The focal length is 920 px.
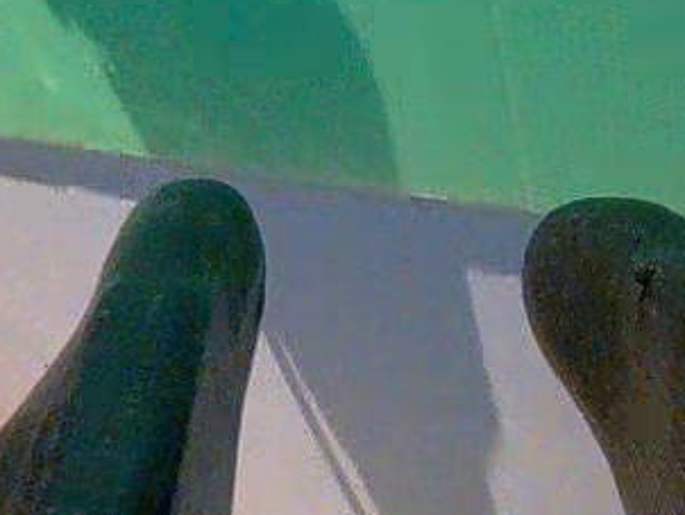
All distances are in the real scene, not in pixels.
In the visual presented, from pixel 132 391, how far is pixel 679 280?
4.5 cm

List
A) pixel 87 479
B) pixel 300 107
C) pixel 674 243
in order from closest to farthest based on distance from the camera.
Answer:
pixel 87 479 < pixel 674 243 < pixel 300 107

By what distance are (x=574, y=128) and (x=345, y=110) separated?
72 mm

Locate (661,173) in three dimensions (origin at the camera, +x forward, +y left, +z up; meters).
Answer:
(0.227, -0.079, 0.021)

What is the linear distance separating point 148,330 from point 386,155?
21.1 centimetres

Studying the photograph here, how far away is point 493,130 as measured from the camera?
0.247 m

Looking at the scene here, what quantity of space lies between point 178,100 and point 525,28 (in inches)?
5.51

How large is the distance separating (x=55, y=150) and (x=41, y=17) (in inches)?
3.35

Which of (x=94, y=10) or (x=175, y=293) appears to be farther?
(x=94, y=10)

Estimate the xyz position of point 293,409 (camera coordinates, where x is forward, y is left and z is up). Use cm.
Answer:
(45.1, 2.5, -7.4)

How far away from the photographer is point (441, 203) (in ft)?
0.938

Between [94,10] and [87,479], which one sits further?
[94,10]

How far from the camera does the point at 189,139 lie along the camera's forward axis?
32.7 cm

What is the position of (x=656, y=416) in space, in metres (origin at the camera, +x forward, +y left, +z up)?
(0.078, -0.026, -0.013)

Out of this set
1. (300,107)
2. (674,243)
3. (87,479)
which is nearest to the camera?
(87,479)

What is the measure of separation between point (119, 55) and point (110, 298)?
0.852ft

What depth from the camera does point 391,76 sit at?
0.832ft

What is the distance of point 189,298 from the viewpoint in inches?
2.95

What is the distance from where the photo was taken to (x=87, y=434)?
6.2 cm

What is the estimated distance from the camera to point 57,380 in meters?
0.068

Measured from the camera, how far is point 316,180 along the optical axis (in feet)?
0.991

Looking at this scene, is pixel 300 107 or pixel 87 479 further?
pixel 300 107

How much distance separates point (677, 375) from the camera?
7.3 cm
